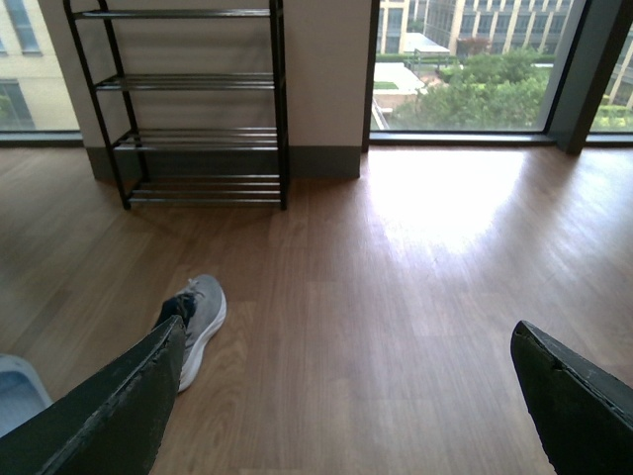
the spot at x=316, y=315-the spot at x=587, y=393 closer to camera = the spot at x=587, y=393
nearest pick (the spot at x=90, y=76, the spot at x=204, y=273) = the spot at x=204, y=273
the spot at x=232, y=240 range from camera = 103.9 cm
